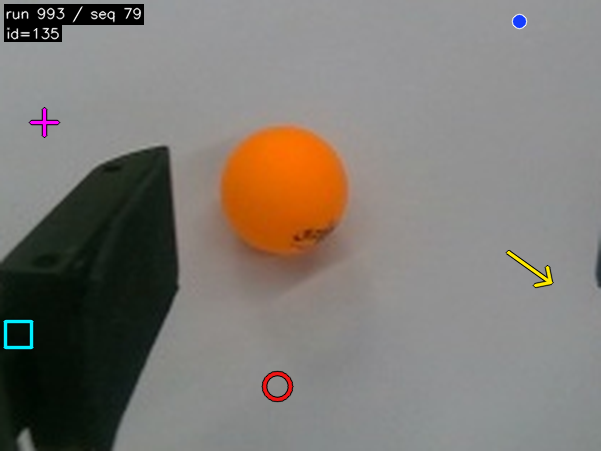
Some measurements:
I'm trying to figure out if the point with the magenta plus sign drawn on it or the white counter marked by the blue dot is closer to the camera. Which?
The point with the magenta plus sign drawn on it
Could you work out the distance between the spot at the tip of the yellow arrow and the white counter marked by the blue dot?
13.6 cm
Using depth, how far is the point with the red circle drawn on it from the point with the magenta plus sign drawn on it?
12.4 cm
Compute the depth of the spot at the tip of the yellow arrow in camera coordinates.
22.0 cm
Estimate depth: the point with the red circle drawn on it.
19.0 cm
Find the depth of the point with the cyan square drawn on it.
7.2 cm
